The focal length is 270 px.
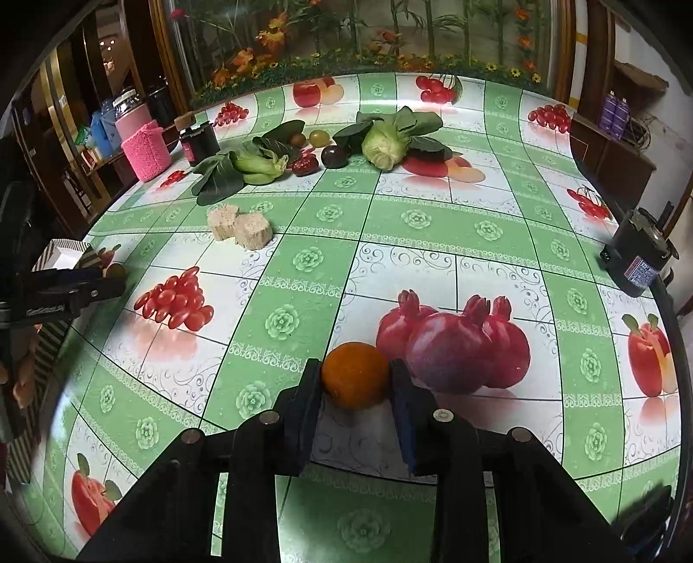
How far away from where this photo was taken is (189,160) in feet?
1.05

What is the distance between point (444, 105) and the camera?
30.9 cm

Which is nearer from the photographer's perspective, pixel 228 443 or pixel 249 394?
pixel 228 443

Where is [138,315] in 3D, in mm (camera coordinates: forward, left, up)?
(164, 174, -14)

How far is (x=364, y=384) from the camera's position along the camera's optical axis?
0.338 ft

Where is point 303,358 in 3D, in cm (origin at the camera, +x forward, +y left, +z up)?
(13.7, 2.7, -3.2)

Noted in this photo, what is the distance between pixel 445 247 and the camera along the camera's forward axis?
0.577 feet

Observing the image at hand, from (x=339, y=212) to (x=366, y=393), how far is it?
150 mm

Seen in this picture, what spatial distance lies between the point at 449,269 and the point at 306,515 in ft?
0.53

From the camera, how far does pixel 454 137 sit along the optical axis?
0.30 m

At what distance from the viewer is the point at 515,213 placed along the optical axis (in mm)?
196

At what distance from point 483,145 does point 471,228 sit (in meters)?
0.20

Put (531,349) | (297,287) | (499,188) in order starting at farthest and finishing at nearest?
(499,188), (297,287), (531,349)

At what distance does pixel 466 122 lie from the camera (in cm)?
30.8

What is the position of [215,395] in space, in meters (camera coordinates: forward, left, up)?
(0.126, 0.077, -0.054)

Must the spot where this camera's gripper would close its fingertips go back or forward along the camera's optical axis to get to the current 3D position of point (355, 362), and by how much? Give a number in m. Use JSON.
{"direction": "back", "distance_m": 0.023}

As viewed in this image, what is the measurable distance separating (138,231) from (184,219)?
0.09m

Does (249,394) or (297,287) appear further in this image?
(297,287)

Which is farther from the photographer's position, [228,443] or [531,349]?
[531,349]

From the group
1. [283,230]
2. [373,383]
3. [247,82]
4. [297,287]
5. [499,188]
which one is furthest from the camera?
[247,82]

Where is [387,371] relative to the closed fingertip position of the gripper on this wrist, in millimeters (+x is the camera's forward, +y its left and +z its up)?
(-20, -13, 6)

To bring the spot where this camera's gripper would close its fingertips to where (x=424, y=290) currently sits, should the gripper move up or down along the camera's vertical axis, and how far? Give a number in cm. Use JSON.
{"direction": "up", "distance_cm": 4.1}

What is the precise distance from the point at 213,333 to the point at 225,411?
5.2 cm

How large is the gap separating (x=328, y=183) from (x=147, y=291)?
19.3 centimetres

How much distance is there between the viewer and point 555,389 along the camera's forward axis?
0.361 feet

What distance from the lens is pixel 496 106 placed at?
283 mm

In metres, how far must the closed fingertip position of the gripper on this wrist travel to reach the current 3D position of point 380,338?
0.02
